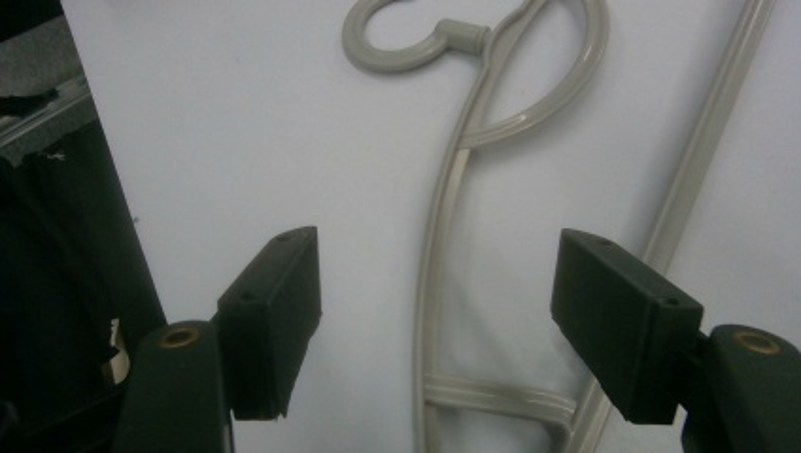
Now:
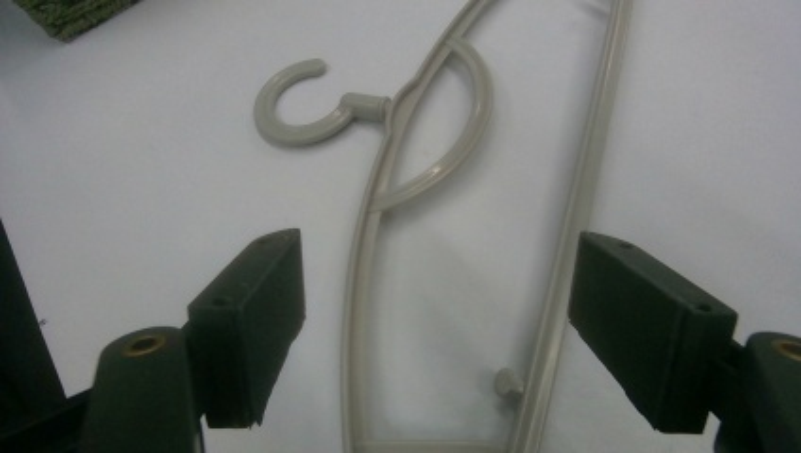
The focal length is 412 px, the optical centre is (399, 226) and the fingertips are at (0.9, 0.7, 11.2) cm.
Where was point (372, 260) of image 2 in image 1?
[456, 198]
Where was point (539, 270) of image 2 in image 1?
[636, 228]
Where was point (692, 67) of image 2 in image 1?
out of view
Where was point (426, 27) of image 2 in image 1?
out of view
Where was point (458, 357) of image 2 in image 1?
[532, 308]
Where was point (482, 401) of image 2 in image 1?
[554, 353]
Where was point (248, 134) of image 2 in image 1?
[335, 54]
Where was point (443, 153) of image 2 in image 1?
[538, 98]
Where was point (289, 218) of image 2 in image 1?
[372, 147]
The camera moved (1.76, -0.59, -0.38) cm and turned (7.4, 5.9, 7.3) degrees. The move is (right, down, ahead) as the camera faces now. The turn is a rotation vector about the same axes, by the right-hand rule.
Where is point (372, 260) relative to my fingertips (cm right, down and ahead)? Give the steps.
In image 1: (456, 198)
Lens distortion: small
Corrected for the turn = (456, 198) rotated by (-7.4, -5.9, -7.3) degrees = (413, 247)
Parallax in x = 413 − 372 = 41 px
Pixels from centre = 413 − 399 = 14 px
Depth = (focal length × move right − pixels from centre × move ahead) / parallax = (412 × 1.76 − 14 × (-0.38)) / 41 = (725.12 − (-5.32)) / 41 = 730.44 / 41 = 17.8 cm
Right of the camera = (x − centre x) × depth / focal length = (372 − 399) × 17.8 / 412 = -1.2 cm
Down from the camera = (y − centre y) × depth / focal length = (260 − 226) × 17.8 / 412 = 1.5 cm
Offset = (right, down, depth) − fingertips = (-1.2, 1.5, 17.8) − (0.9, 0.7, 11.2) = (-2.1, 0.8, 6.6) cm
Between the fingers? no
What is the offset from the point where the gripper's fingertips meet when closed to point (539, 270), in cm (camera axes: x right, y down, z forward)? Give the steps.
In image 1: (636, 228)
Lens distortion: small
Corrected for the turn = (636, 228) rotated by (-7.4, -5.9, -7.3) degrees = (585, 254)
Parallax in x = 585 − 539 = 46 px
Pixels from centre = 585 − 399 = 186 px
Depth = (focal length × move right − pixels from centre × move ahead) / parallax = (412 × 1.76 − 186 × (-0.38)) / 46 = (725.12 − (-70.68)) / 46 = 795.8 / 46 = 17.3 cm
Right of the camera = (x − centre x) × depth / focal length = (539 − 399) × 17.3 / 412 = 5.9 cm
Down from the camera = (y − centre y) × depth / focal length = (270 − 226) × 17.3 / 412 = 1.8 cm
Offset = (right, down, depth) − fingertips = (5.9, 1.8, 17.3) − (0.9, 0.7, 11.2) = (5.0, 1.1, 6.1) cm
Between the fingers? no
